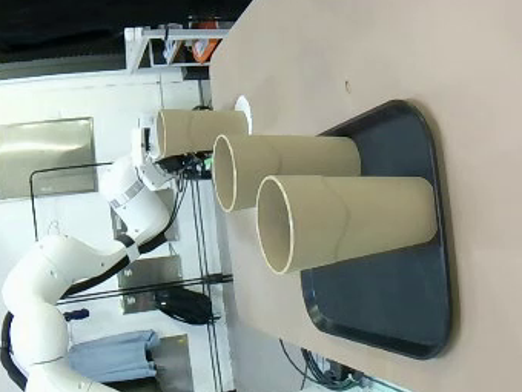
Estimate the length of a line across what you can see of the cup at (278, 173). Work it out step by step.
Real size ≈ 16.8 cm
Opposite edges: (214, 173), (358, 173)
Size in pixels = 358 − 214 = 144 px
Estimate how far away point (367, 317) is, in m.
0.670
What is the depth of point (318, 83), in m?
0.706
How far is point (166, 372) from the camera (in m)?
4.402
